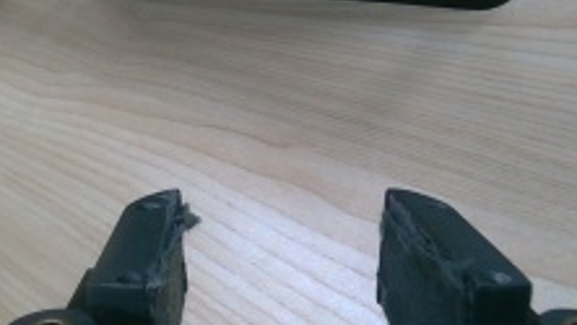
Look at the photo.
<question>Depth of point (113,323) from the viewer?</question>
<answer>It's roughly 0.07 m from the lens.</answer>
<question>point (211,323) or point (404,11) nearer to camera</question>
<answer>That would be point (211,323).</answer>
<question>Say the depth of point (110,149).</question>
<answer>It's roughly 0.27 m from the lens.</answer>
